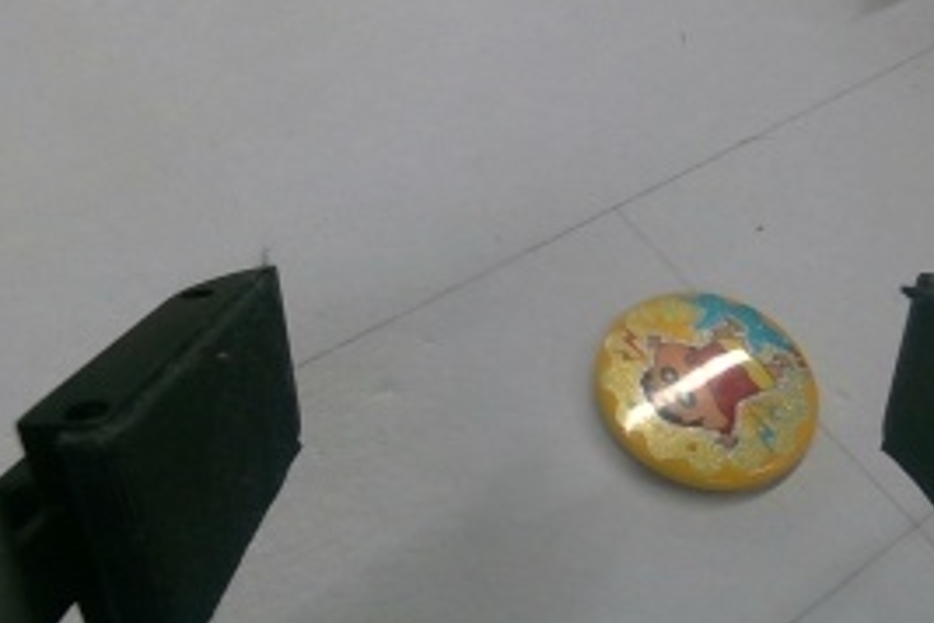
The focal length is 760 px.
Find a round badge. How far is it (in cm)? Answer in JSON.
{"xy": [704, 379], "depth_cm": 14.6}
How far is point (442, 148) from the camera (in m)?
0.185
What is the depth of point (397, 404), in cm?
14.9
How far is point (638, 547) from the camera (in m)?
0.135
